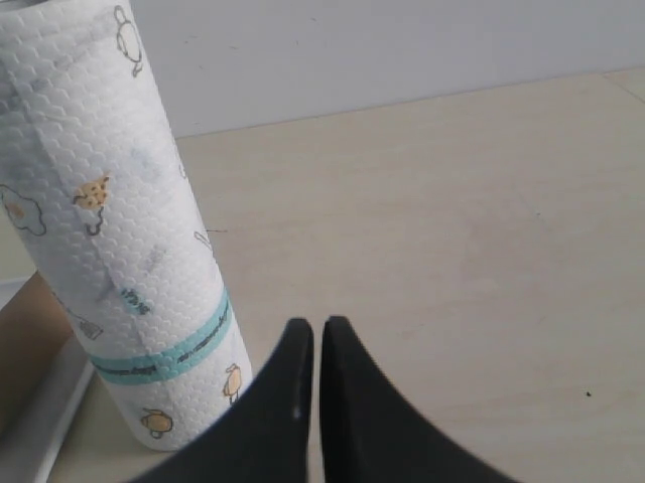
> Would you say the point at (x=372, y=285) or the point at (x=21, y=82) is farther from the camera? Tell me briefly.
The farther one is the point at (x=372, y=285).
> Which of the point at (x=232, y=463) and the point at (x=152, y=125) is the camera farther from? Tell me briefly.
The more distant is the point at (x=152, y=125).
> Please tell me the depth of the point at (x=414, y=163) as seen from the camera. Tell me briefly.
Approximately 52.9 cm.
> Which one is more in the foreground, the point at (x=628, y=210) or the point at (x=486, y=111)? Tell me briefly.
Going with the point at (x=628, y=210).
